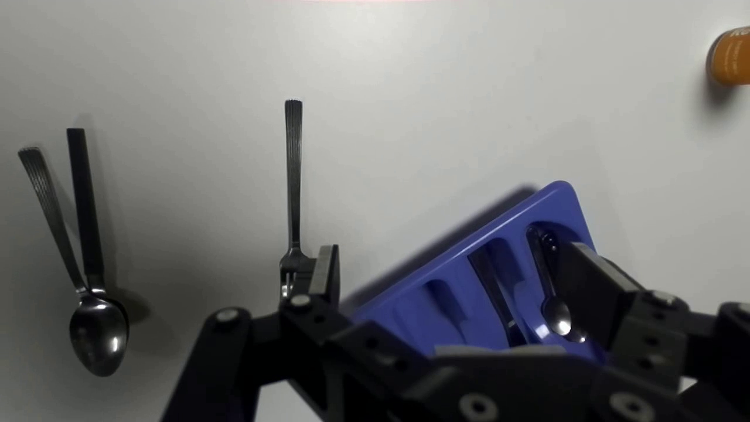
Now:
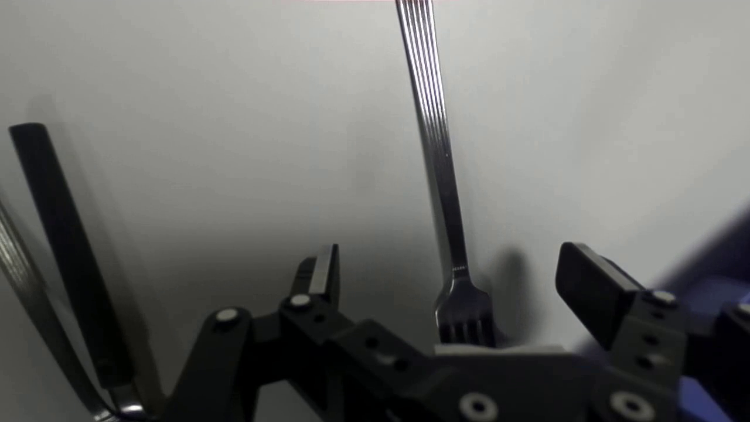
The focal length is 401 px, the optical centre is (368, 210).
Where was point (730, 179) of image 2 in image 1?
[434, 220]
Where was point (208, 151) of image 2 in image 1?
[173, 159]
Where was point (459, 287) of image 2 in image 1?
[293, 252]
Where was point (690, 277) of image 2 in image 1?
[411, 264]
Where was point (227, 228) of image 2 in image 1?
[174, 200]
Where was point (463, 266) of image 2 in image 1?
[297, 240]
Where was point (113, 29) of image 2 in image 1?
[134, 90]
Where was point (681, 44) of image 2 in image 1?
[416, 154]
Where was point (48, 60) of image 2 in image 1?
[94, 98]
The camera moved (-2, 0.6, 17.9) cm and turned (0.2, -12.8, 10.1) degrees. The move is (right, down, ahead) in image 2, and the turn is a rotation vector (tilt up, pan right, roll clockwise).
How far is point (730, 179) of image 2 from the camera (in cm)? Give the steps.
In image 1: (434, 220)
Lens distortion: small
Corrected for the turn = (434, 220) rotated by (-0.2, 12.8, -10.1) degrees = (532, 201)
Disparity in x = 532 - 730 = -198 px
Pixels from centre = 532 - 368 = 164 px
Depth = (focal length * move right - pixels from centre * move ahead) / disparity = (401 * (-2) - 164 * 17.9) / (-198) = (-802 - 2935.6) / (-198) = -3737.6 / (-198) = 18.9 cm
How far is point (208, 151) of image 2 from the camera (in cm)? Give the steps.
In image 1: (173, 159)
Lens distortion: small
Corrected for the turn = (173, 159) rotated by (-0.2, 12.8, -10.1) degrees = (269, 189)
Disparity in x = 269 - 208 = 61 px
Pixels from centre = 269 - 368 = -99 px
Depth = (focal length * move right - pixels from centre * move ahead) / disparity = (401 * (-2) - (-99) * 17.9) / 61 = (-802 - (-1772.1)) / 61 = 970.1 / 61 = 15.9 cm
